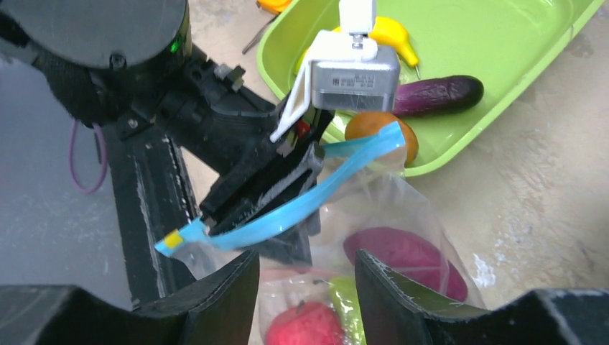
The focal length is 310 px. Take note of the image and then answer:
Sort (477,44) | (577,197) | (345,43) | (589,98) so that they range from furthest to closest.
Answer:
(477,44)
(589,98)
(577,197)
(345,43)

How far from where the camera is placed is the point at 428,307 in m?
0.072

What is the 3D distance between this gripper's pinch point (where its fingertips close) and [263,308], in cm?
24.8

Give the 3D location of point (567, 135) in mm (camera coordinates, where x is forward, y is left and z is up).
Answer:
(337, -282, 45)

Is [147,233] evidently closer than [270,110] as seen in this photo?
No

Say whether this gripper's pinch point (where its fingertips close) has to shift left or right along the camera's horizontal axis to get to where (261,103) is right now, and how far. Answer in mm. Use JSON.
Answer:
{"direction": "left", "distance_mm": 29}

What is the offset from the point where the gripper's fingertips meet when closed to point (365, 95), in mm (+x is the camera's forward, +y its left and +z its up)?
(9, -30, 76)

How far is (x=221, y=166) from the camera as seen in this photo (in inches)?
7.90

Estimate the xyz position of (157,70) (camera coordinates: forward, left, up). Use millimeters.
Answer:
(128, 63, 44)

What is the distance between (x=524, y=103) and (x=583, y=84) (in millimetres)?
63

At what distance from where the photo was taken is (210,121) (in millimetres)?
186

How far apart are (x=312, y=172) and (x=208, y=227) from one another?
87mm

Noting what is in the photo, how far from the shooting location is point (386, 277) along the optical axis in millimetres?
99

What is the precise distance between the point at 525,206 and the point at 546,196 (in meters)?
0.024

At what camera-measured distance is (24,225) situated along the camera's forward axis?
1.663 feet

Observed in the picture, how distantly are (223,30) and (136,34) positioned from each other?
46.3cm

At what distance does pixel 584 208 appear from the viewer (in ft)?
1.028

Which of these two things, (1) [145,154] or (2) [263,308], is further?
(1) [145,154]

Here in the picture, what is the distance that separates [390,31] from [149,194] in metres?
0.407

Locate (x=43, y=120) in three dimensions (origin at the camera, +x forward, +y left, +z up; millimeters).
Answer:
(575, 498, 105)

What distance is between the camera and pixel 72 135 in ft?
1.776

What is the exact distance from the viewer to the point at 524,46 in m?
0.374

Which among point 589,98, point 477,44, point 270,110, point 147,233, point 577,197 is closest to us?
point 270,110

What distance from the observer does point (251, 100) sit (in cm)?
19.9

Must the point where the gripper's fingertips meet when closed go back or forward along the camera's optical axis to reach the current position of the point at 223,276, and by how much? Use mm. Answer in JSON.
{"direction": "back", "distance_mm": 46}

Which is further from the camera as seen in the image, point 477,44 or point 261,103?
point 477,44

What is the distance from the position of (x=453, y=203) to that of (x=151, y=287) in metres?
0.396
